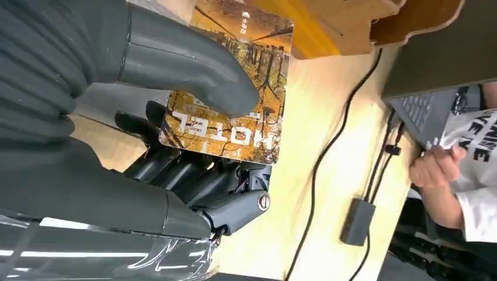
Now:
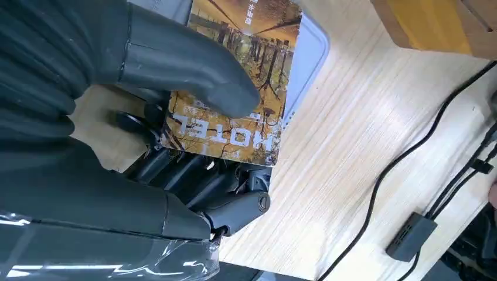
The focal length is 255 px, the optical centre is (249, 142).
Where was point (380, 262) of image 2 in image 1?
[338, 251]
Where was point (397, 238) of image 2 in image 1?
[346, 224]
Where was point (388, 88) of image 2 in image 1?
[301, 94]
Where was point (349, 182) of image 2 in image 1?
[289, 177]
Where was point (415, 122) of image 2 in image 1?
[330, 119]
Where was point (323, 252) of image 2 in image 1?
[284, 249]
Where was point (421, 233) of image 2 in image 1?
[364, 216]
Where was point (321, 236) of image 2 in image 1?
[278, 233]
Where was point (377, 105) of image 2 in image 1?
[295, 108]
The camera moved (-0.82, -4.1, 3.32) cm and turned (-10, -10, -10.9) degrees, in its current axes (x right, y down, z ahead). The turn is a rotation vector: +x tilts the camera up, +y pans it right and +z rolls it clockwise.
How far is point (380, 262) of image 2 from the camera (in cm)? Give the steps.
Same point in image 1: (338, 251)
Lens distortion: small
With the camera's turn undone = (338, 251) rotated by (10, 10, 10.9) degrees = (365, 226)
Parallax in y = 226 - 262 = -36 px
Pixels from centre = 226 - 142 = 84 px
Depth = (focal length · move down - pixels from centre · move ahead) / parallax = (255 · (-4.1) - 84 · 3.32) / (-36) = (-1045.5 - 278.88) / (-36) = -1324.38 / (-36) = 36.8 cm
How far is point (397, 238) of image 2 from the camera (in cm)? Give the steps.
Same point in image 1: (346, 224)
Lens distortion: small
With the camera's turn undone = (346, 224) rotated by (10, 10, 10.9) degrees = (380, 203)
Parallax in y = 203 - 238 = -35 px
Pixels from centre = 203 - 142 = 61 px
Depth = (focal length · move down - pixels from centre · move ahead) / parallax = (255 · (-4.1) - 61 · 3.32) / (-35) = (-1045.5 - 202.52) / (-35) = -1248.02 / (-35) = 35.7 cm
